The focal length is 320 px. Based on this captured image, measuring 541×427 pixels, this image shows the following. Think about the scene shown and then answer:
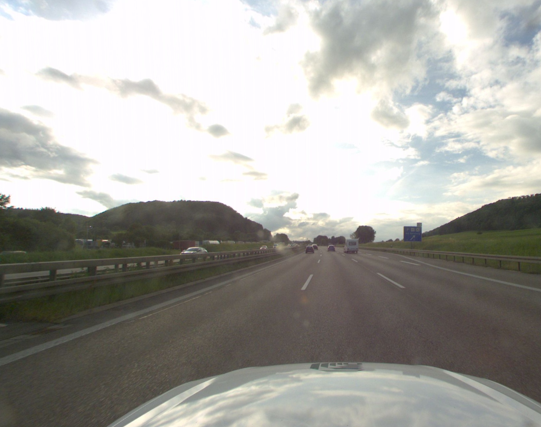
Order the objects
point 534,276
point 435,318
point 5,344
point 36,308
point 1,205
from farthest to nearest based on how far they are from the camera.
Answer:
1. point 1,205
2. point 534,276
3. point 36,308
4. point 5,344
5. point 435,318

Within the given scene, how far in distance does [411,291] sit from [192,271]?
10211 millimetres

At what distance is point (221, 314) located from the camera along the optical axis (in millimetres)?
7493

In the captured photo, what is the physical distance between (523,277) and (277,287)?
10011mm

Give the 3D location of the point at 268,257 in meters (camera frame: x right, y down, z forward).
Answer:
(0.09, 4.64, 34.20)

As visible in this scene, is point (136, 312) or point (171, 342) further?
point (136, 312)

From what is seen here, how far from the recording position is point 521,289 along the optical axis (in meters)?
8.31

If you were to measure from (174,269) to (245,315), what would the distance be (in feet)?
23.7

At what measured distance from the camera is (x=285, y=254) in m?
47.5

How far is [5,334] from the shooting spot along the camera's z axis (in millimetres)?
6821

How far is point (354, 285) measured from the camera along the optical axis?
11347 millimetres

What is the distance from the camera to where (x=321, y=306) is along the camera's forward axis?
776cm

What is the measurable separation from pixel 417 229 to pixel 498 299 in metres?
45.7

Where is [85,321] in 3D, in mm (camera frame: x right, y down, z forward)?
(-3812, 2315, 7496)

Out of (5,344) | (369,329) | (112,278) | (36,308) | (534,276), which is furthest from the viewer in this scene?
(534,276)

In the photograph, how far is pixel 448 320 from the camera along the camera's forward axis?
5432 mm

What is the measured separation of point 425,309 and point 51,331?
7.65 meters

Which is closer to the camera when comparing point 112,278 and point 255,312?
point 255,312

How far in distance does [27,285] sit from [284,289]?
6.66m

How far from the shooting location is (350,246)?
171ft

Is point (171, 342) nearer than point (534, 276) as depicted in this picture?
Yes

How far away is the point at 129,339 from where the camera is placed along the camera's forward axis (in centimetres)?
583

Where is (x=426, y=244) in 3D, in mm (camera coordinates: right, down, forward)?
(27135, 5127, 51070)
